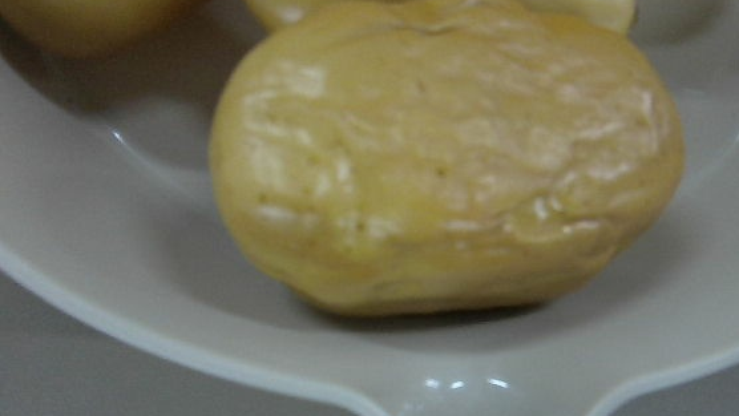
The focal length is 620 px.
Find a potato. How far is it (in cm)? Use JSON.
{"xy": [459, 152], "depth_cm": 10.4}
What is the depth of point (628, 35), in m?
0.16
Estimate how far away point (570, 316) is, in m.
0.14
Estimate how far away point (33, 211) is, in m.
0.12
